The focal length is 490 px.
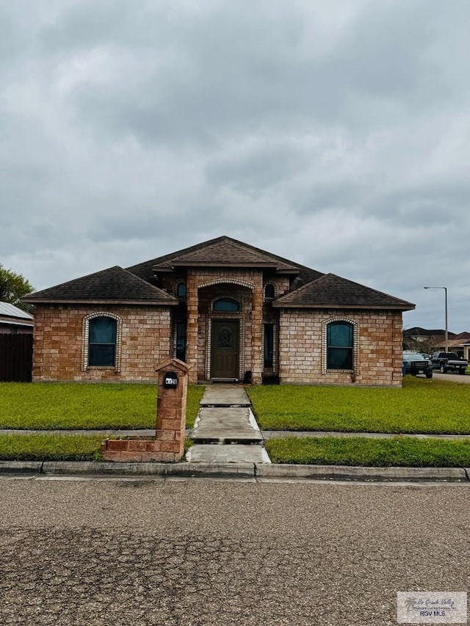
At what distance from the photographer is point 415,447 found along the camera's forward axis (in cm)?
804

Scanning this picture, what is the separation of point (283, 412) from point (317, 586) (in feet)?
26.1

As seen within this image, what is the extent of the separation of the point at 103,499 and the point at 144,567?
203 cm

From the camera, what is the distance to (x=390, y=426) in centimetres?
987

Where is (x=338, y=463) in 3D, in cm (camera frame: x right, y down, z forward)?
(152, 221, 721)

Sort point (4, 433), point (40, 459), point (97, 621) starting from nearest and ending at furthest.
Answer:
point (97, 621)
point (40, 459)
point (4, 433)

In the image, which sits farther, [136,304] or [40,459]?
[136,304]

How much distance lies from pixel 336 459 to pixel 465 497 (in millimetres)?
1810

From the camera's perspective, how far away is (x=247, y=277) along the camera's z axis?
19016mm

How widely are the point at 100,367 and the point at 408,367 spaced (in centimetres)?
1933

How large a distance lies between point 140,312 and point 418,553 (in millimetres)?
15663

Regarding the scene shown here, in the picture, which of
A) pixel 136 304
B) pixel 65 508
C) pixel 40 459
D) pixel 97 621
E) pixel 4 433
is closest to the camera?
pixel 97 621

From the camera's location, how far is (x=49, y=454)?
7.28 meters

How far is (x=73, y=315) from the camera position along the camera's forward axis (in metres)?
18.9

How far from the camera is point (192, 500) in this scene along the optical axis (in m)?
5.75

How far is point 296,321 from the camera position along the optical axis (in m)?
19.4

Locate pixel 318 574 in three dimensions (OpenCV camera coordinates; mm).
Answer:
(647, 2035, 3814)

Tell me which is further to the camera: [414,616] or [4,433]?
[4,433]

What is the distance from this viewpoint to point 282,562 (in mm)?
4027

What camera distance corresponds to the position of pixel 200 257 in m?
18.9

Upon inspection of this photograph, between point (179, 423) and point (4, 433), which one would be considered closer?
point (179, 423)

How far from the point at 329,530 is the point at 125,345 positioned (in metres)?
14.9

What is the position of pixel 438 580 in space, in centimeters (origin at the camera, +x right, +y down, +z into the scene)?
(157, 205, 378)
